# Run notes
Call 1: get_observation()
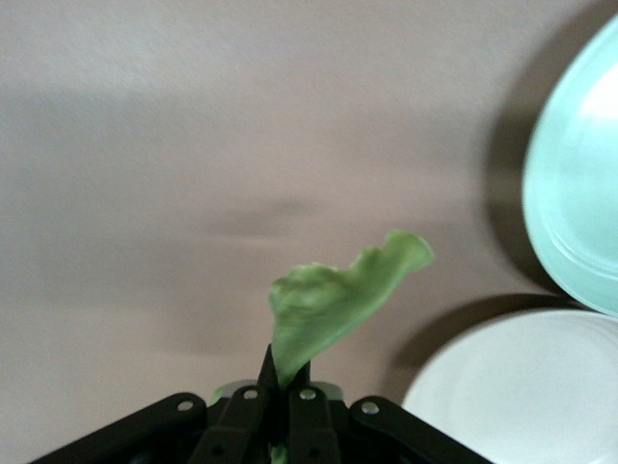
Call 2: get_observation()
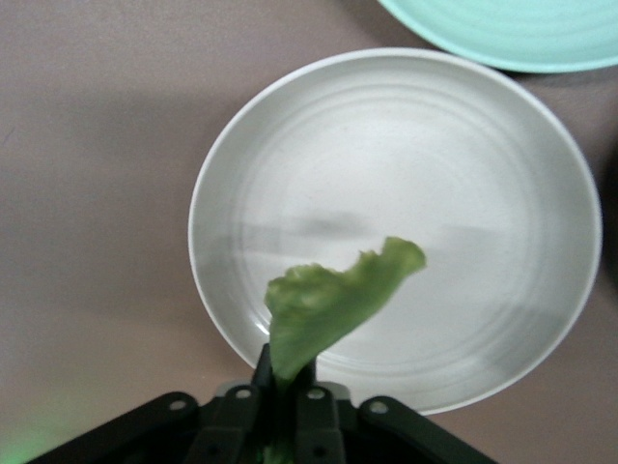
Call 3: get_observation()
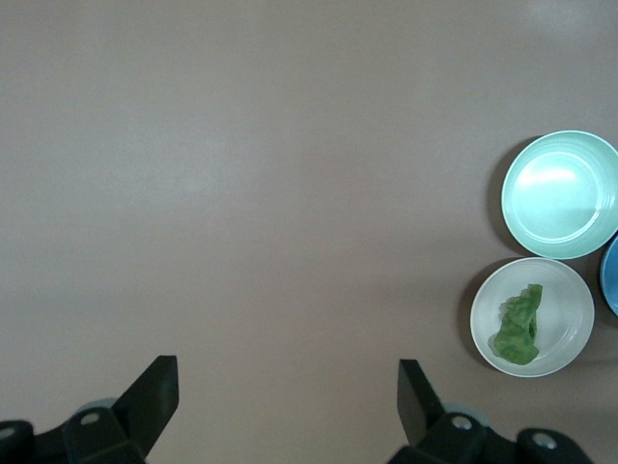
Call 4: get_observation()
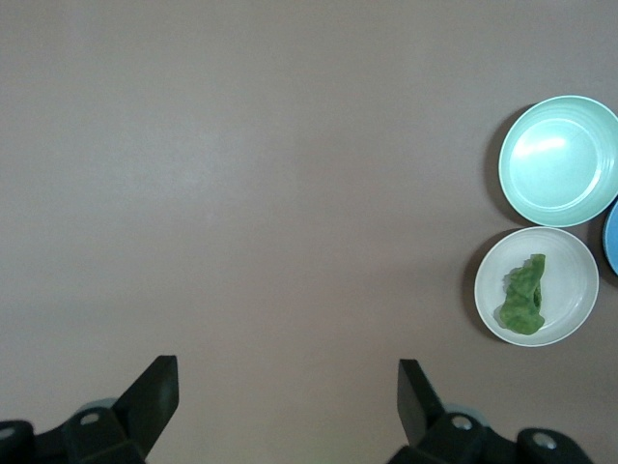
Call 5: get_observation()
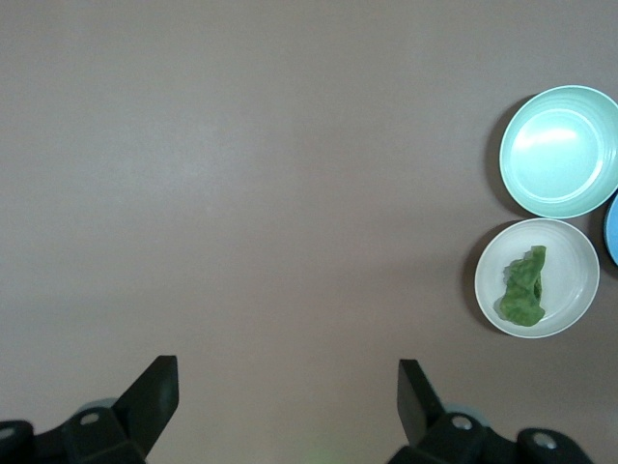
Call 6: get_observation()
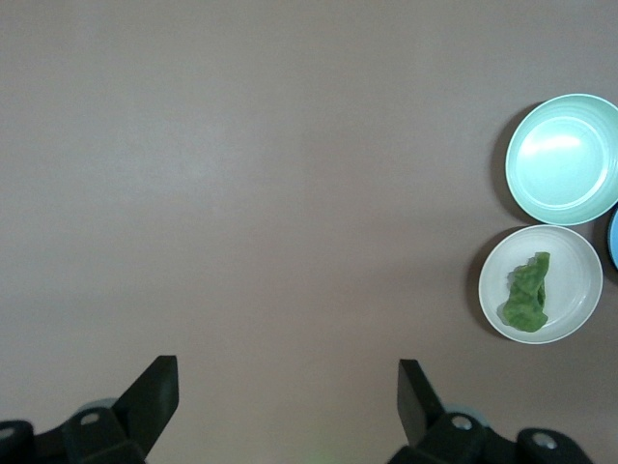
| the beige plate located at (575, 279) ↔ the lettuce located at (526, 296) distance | 4in |
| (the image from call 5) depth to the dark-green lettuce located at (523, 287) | 23in |
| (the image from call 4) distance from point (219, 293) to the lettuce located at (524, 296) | 19in |
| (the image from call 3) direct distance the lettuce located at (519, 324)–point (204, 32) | 26in |
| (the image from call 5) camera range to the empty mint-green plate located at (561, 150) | 23in |
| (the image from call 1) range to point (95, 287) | 11in |
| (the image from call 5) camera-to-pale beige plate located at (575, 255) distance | 24in |
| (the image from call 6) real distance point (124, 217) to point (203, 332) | 9in |
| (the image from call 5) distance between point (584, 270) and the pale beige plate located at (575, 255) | 1in |
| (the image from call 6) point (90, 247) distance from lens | 24in |
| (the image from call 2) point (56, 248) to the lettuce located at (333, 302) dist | 8in |
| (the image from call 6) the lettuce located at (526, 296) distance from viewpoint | 23in |
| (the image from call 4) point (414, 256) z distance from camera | 24in |
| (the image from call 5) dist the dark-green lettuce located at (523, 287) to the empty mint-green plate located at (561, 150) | 9in |
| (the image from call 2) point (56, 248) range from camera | 10in |
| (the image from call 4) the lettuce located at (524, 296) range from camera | 23in |
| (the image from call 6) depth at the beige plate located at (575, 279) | 24in |
